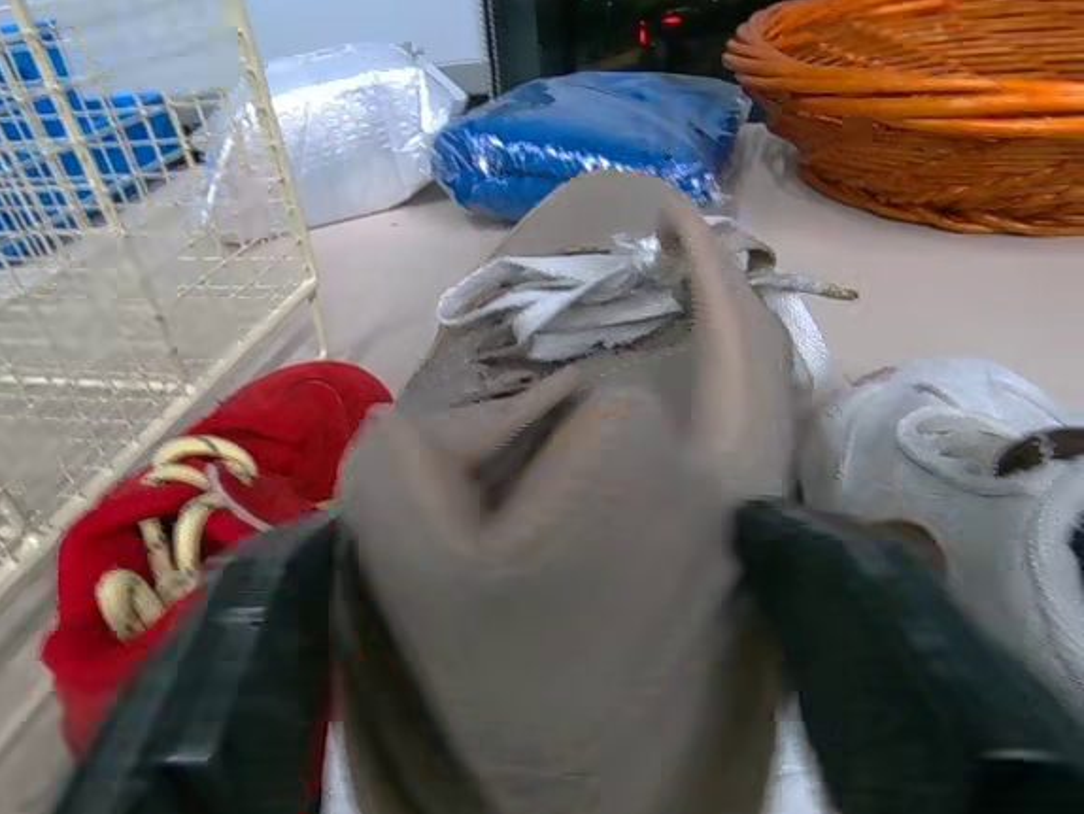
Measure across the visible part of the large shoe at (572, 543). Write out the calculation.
Real size: about 4.7 cm
Edge pixels: (352, 533), (728, 551)
Size in the image = sqrt((728 - 352)^2 + (551 - 533)^2) = 376 px
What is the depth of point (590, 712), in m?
0.084
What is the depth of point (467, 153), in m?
0.392
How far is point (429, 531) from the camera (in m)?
0.083
